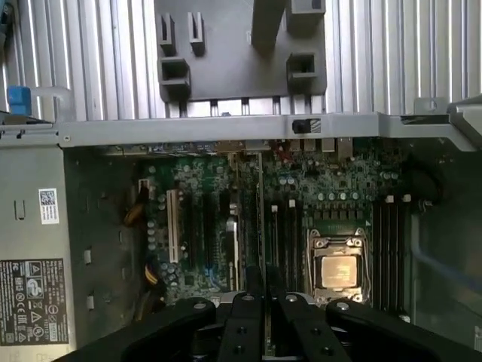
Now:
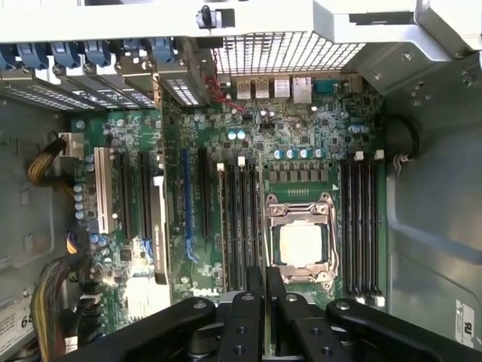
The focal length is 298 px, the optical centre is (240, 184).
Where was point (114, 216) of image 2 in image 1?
[183, 248]
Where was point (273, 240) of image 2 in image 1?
[316, 268]
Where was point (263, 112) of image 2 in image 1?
[309, 162]
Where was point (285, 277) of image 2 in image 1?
[325, 299]
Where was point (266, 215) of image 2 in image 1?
[310, 247]
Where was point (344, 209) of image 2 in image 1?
[375, 242]
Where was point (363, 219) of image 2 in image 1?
[391, 250]
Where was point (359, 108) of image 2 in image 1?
[389, 157]
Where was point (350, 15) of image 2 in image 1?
[401, 117]
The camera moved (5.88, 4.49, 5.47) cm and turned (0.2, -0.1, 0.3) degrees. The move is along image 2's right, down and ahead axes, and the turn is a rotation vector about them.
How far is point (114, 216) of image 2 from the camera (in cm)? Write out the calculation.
Same point in image 1: (183, 248)
Lens distortion: small
Without the rotation = (183, 248) rotated by (-0.2, 0.1, -0.3) degrees = (184, 249)
Shift in x = 184 - 114 = 70 px
Pixels from centre = 184 - 240 = -56 px
Depth = (focal length * move right - pixels from centre * move ahead) / shift = (298 * 5.88 - (-56) * 5.47) / 70 = (1752.24 - (-306.32)) / 70 = 2058.56 / 70 = 29.4 cm
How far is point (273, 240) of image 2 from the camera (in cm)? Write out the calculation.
Same point in image 1: (316, 268)
Lens distortion: small
Without the rotation = (316, 268) rotated by (-0.2, 0.1, -0.3) degrees = (317, 269)
Shift in x = 317 - 273 = 44 px
Pixels from centre = 317 - 240 = 77 px
Depth = (focal length * move right - pixels from centre * move ahead) / shift = (298 * 5.88 - 77 * 5.47) / 44 = (1752.24 - 421.19) / 44 = 1331.05 / 44 = 30.3 cm
